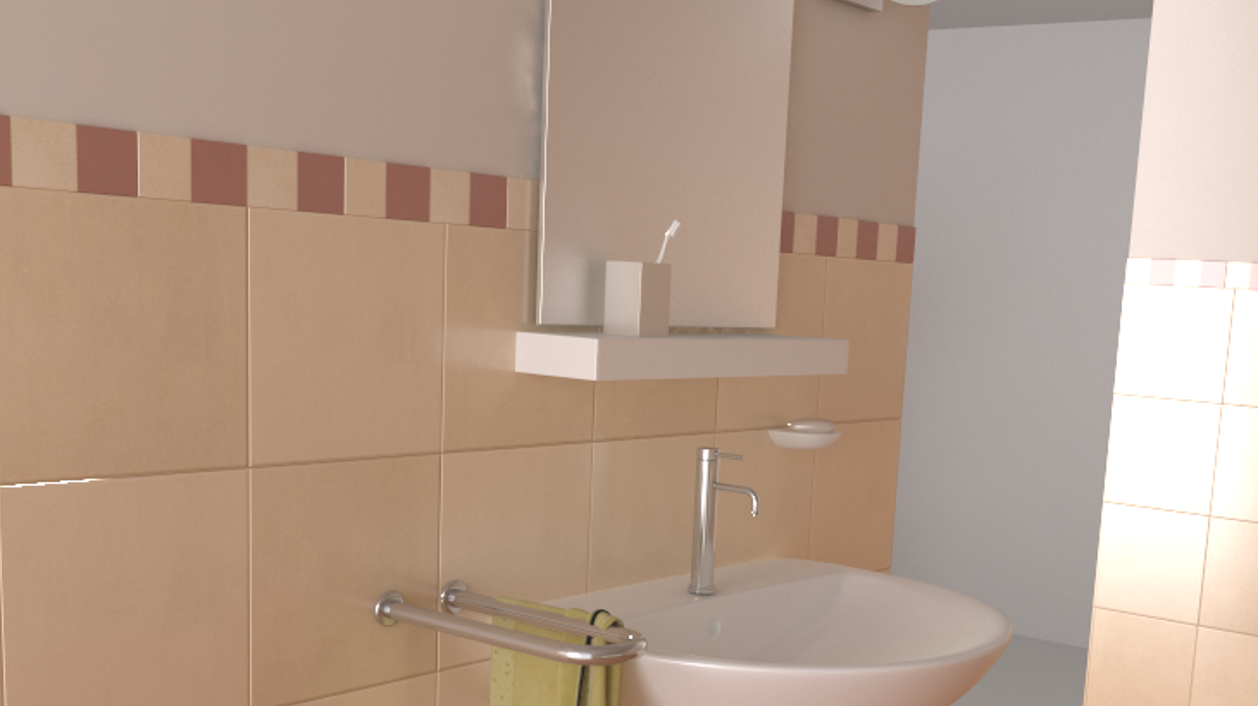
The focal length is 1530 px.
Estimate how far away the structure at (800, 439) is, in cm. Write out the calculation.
Opposite edges: (768, 434), (839, 437)
Physical size ~ 11.0 cm
Size in the image = sqrt((839 - 768)**2 + (437 - 434)**2) = 71 px
Distance from the camera = focal length * physical size / size in the image = 1530 * 11.0 / 71 = 237.0 cm
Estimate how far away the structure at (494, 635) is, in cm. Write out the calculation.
Opposite edges: (382, 595), (642, 649)
Physical size ~ 30.0 cm
Size in the image = sqrt((642 - 382)**2 + (649 - 595)**2) = 266 px
Distance from the camera = focal length * physical size / size in the image = 1530 * 30.0 / 266 = 172.6 cm
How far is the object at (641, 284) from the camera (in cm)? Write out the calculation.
Opposite edges: (673, 220), (662, 336)
Physical size ~ 14.9 cm
Size in the image = sqrt((673 - 662)**2 + (336 - 220)**2) = 117 px
Distance from the camera = focal length * physical size / size in the image = 1530 * 14.9 / 117 = 194.8 cm
